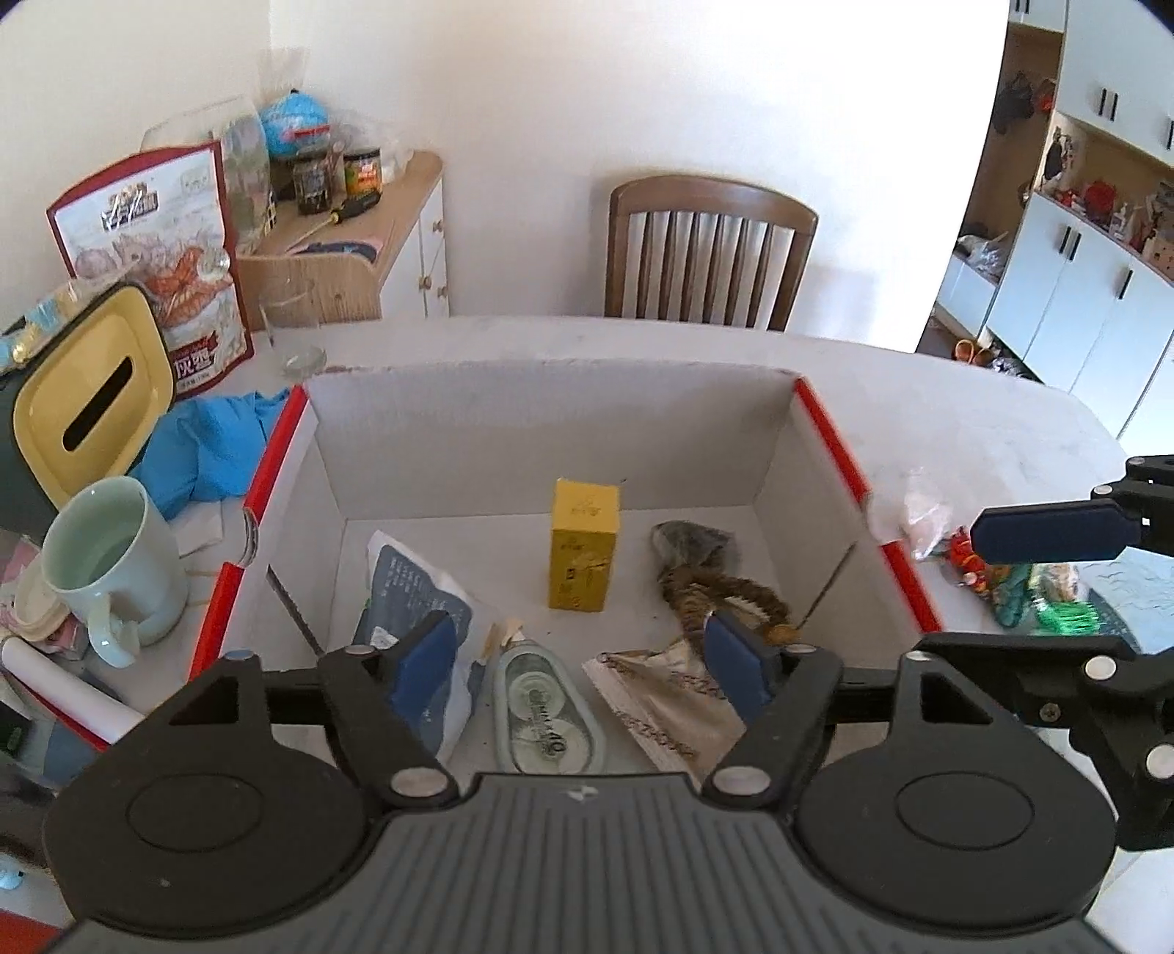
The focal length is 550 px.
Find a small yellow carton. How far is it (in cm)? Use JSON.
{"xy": [584, 544], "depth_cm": 25.6}
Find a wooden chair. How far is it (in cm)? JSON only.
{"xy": [709, 250], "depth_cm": 106.6}
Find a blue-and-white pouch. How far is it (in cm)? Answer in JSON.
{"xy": [412, 588], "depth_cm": 24.0}
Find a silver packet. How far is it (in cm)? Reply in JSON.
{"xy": [668, 705], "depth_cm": 23.9}
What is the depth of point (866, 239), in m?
1.113
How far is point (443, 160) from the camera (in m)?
0.924
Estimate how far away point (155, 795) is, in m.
0.044
